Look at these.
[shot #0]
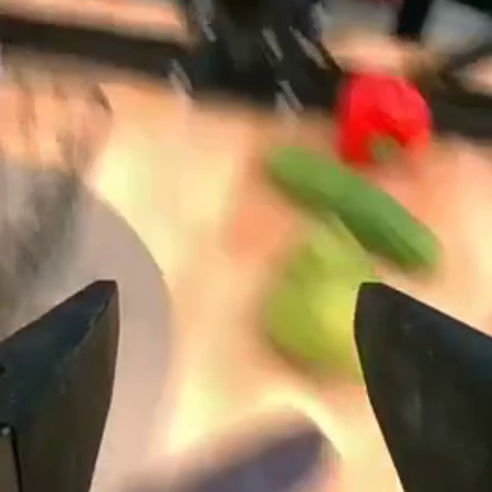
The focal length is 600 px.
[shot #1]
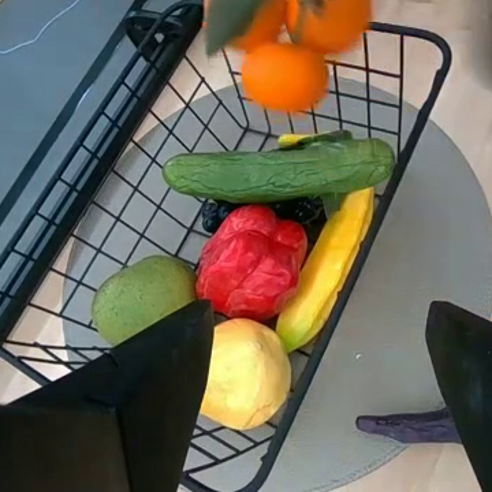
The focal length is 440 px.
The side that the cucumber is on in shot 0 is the right.
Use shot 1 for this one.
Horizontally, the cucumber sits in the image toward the right.
